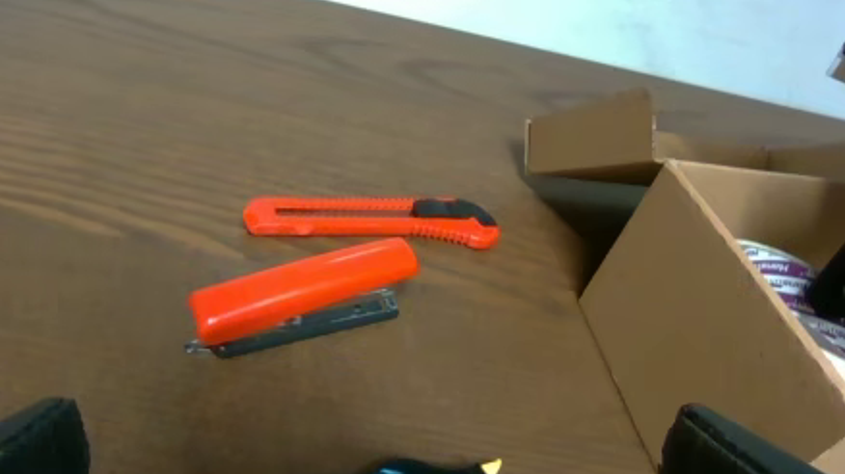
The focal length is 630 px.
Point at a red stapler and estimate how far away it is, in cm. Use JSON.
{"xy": [317, 297], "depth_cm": 27.2}
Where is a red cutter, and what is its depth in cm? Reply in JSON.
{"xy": [446, 220], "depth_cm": 36.1}
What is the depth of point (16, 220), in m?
0.306
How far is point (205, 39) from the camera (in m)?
0.481
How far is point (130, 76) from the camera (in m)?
0.422
